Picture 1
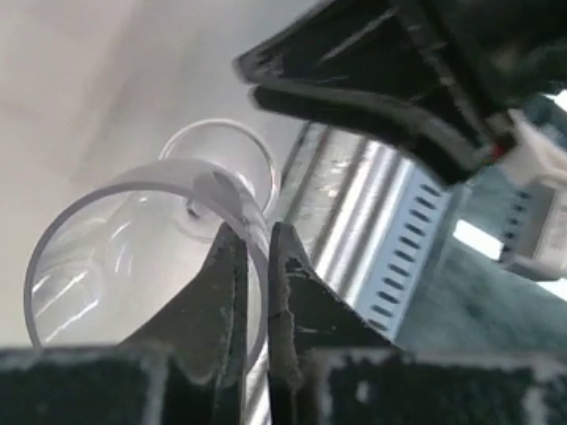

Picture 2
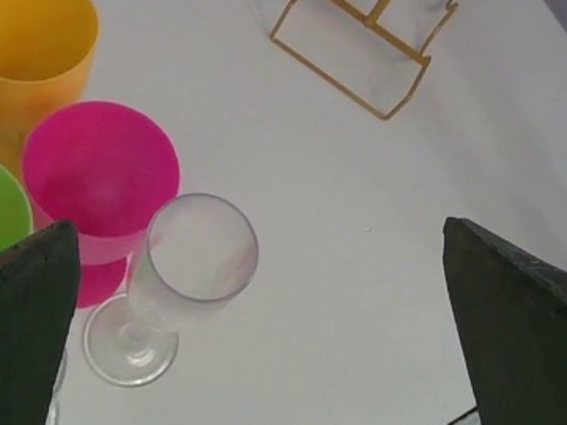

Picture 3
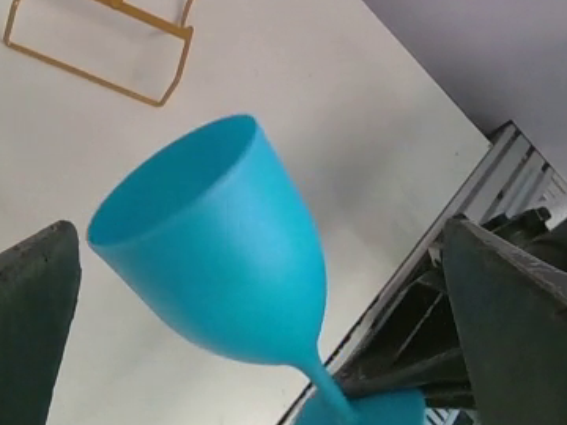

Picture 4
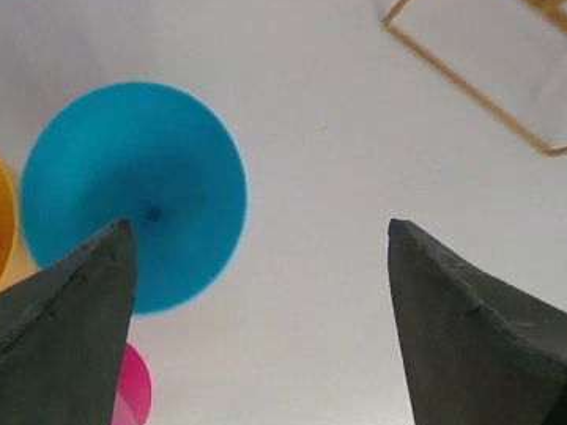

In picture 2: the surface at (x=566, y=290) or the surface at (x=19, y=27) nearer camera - the surface at (x=566, y=290)
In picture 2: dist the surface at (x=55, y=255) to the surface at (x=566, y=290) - 100 mm
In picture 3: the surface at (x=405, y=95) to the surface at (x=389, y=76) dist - 31 mm
